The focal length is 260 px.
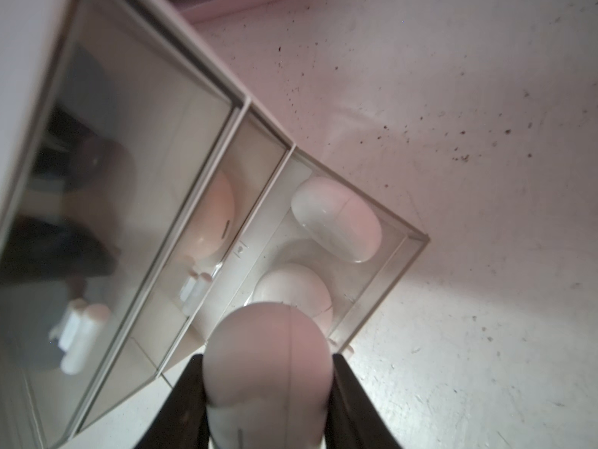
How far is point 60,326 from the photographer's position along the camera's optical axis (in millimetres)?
78

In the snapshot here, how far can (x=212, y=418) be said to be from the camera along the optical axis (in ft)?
0.229

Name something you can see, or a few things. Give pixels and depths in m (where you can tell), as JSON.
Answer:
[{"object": "white case", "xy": [266, 394], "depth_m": 0.067}, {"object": "open bottom drawer", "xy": [399, 257]}, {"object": "beige-pink case", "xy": [214, 217], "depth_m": 0.110}]

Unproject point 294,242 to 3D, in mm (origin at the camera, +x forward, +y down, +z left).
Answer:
(175, 12, 4)

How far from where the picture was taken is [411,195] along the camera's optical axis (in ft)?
0.513

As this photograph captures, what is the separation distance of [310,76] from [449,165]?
0.099 m

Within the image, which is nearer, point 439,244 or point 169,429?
point 169,429

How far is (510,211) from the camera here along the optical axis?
0.144m

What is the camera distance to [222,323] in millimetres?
78

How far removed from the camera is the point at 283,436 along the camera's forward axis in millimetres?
68

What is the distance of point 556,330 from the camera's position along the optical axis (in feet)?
0.457

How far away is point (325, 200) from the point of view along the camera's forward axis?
0.121 m

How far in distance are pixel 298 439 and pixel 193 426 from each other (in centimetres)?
2.9

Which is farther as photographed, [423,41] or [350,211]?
[423,41]

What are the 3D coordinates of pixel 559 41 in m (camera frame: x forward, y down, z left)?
(0.139, -0.083, -0.126)

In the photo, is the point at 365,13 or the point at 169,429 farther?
the point at 365,13

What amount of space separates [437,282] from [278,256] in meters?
0.096

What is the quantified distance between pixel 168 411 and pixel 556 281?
6.94 inches
